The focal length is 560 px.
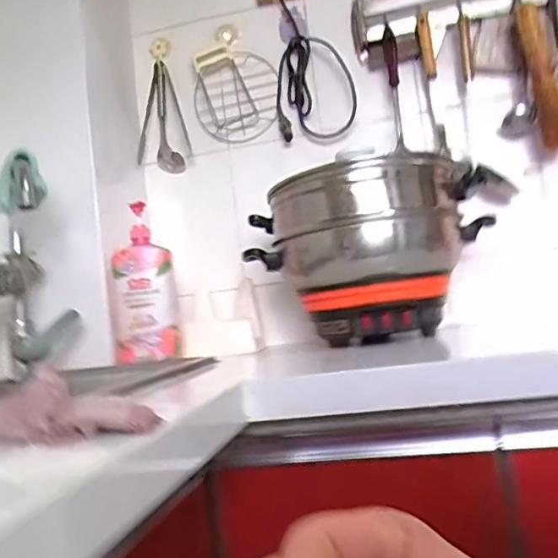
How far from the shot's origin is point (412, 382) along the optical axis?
566 millimetres

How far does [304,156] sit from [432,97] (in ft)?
0.855

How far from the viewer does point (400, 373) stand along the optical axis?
0.569 m

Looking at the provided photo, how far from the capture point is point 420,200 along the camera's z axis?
2.657 ft

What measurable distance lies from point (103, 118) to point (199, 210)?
0.249 metres

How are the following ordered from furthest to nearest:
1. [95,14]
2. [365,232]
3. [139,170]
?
[139,170], [95,14], [365,232]

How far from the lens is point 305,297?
89.8 centimetres

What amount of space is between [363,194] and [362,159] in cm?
5.2

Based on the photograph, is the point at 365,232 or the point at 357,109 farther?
the point at 357,109

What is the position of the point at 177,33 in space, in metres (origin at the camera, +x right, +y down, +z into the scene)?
(-0.196, -0.476, 1.069)

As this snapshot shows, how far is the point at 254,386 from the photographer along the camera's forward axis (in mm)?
602

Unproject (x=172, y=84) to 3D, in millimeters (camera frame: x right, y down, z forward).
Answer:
(-214, -388, 1108)

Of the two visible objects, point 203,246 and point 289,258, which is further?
point 203,246

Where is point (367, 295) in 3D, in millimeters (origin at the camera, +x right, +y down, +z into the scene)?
(128, 24, 824)

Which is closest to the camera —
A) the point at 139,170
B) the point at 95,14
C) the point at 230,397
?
the point at 230,397

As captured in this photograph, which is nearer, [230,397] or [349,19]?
[230,397]

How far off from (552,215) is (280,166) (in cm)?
51.7

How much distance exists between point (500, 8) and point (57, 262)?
2.978 feet

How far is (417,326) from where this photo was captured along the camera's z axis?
0.829 metres

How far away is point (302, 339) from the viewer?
1108 millimetres

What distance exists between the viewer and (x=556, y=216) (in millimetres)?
1050

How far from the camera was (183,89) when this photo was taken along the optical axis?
1099 millimetres

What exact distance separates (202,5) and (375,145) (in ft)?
1.645
